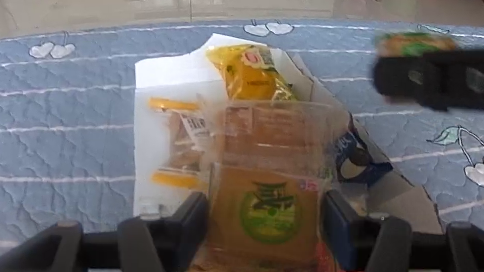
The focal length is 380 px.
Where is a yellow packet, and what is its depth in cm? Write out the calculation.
Position in the image: (249, 77)
Opposite edges: (225, 88), (274, 62)
Size in pixels = sqrt((274 - 225)^2 + (88 - 62)^2) = 55 px
True size: about 4.5 cm
Depth = focal length * true size / size in pixels = 380 * 4.5 / 55 = 31.1 cm
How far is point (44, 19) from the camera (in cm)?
165.5
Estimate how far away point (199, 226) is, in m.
0.11
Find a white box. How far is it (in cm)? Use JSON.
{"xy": [163, 72], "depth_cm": 37.0}
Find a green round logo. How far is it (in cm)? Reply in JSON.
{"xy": [269, 213], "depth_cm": 12.5}
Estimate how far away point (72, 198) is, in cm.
25.0
